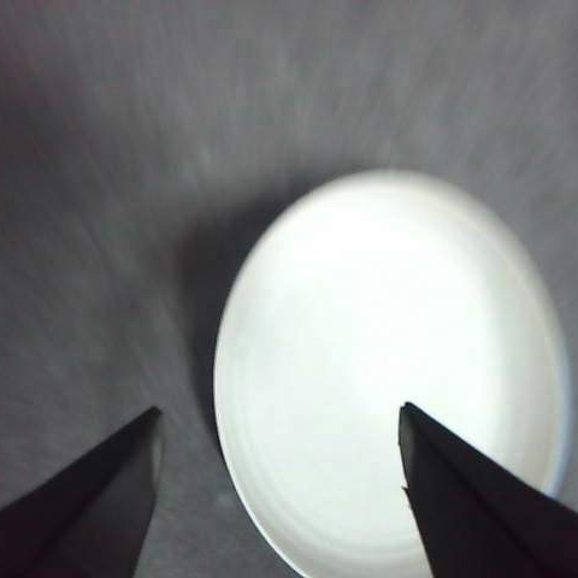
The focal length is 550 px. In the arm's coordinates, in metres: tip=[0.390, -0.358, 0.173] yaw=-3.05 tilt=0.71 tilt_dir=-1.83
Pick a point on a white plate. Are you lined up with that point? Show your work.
White plate: at (388, 294)
Going straight down, the gripper lands at: (199, 441)
Gap right in the image ≈ 0.096 m
Gap up in the image ≈ 0.076 m
Image right, in the arm's axes = (cos(yaw), sin(yaw)) = (cos(-3.05), sin(-3.05)) = (-0.996, -0.091)
Image up, in the arm's axes = (-sin(yaw), cos(yaw)) = (0.091, -0.996)
Move = gap right × image right + gap up × image up = 0.096 × (-0.996, -0.091) + 0.076 × (0.091, -0.996) = (-0.089, -0.084) m
Target = tip + move = (0.390, -0.358) + (-0.089, -0.084) = (0.301, -0.442) m
Length of the move = √((-0.089)² + (-0.084)²) = 0.122 m
Lined up (within 0.02 m)? 0.122 ≥ 0.02, so no
